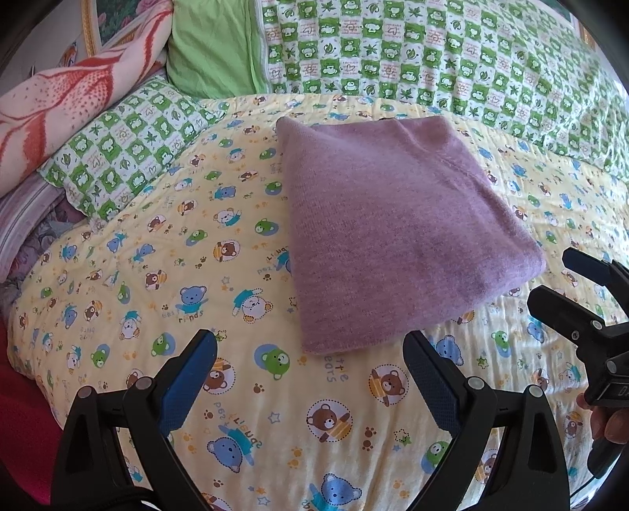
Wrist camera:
distance from camera to the point at (212, 209), in cm? Answer: 30 cm
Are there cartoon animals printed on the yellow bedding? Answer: Yes, the yellow bedding is printed with cartoon animals.
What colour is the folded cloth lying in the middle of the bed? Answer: Light purple.
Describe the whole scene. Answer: A folded purple cloth lies on a bed covered with pale yellow bedding printed with cartoon animals. Green-and-white checked bedding, a matching pillow and other fabrics are around the far and left sides. Black gripper arms reach in from the bottom, and another black gripper with part of a hand is at the right.
what depth is the yellow bear-print bedspread seen at (157, 275) at
Report lengths in cm. Answer: 24 cm
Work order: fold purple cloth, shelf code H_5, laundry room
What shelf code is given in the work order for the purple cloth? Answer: H_5
